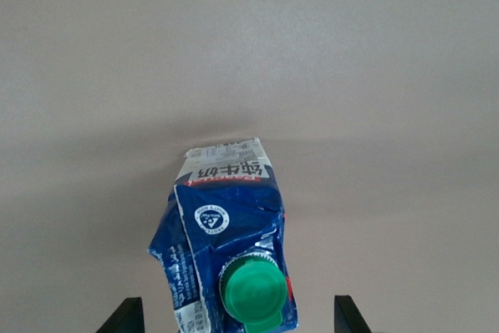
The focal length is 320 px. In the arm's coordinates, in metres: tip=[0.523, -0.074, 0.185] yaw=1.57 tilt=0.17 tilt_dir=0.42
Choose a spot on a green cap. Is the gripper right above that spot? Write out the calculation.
Green cap: pixel (252, 294)
Spot straight below the gripper: (238, 301)
Error right in the image ≈ 0.006 m
Error up in the image ≈ 0.012 m
Image right, in the arm's axes = (cos(yaw), sin(yaw)) = (cos(1.57), sin(1.57)) = (0.001, 1.000)
Image up, in the arm's axes = (-sin(yaw), cos(yaw)) = (-1.000, 0.001)
Move = error right * image right + error up * image up = 0.006 * (0.001, 1.000) + 0.012 * (-1.000, 0.001) = (-0.012, 0.006) m
New position = tip + move = (0.523, -0.074) + (-0.012, 0.006) = (0.511, -0.068) m
Distance to move = sqrt((-0.012)^2 + 0.006^2) = 0.013 m
Lined up (within 0.02 m)? 0.013 < 0.02, so yes
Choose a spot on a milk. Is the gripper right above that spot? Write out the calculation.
Milk: pixel (229, 233)
Spot straight below the gripper: (238, 301)
Error right in the image ≈ -0.003 m
Error up in the image ≈ 0.037 m
Image right, in the arm's axes = (cos(yaw), sin(yaw)) = (cos(1.57), sin(1.57)) = (0.001, 1.000)
Image up, in the arm's axes = (-sin(yaw), cos(yaw)) = (-1.000, 0.001)
Move = error right * image right + error up * image up = -0.003 * (0.001, 1.000) + 0.037 * (-1.000, 0.001) = (-0.037, -0.003) m
New position = tip + move = (0.523, -0.074) + (-0.037, -0.003) = (0.486, -0.077) m
Distance to move = sqrt((-0.037)^2 + (-0.003)^2) = 0.037 m
Lined up (within 0.02 m)? 0.037 >= 0.02, so no
